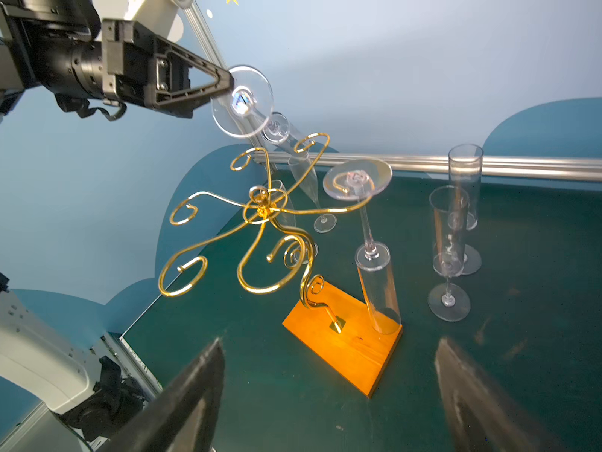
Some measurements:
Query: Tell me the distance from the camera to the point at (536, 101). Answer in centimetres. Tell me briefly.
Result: About 44.1 centimeters from the camera.
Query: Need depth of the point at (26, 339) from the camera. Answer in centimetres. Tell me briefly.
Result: Close to 39.3 centimeters.
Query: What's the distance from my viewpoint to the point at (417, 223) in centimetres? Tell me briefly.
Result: Approximately 59.9 centimeters.
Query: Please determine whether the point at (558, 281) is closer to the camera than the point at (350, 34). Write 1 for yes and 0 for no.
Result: 1
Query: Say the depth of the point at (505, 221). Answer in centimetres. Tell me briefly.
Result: Around 50.5 centimeters.
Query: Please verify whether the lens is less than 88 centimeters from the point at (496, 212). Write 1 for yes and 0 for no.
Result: 1
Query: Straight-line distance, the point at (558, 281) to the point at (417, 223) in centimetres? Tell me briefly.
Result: Around 26.9 centimeters.
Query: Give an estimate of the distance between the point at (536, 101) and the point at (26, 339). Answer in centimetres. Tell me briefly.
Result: 91.2 centimeters
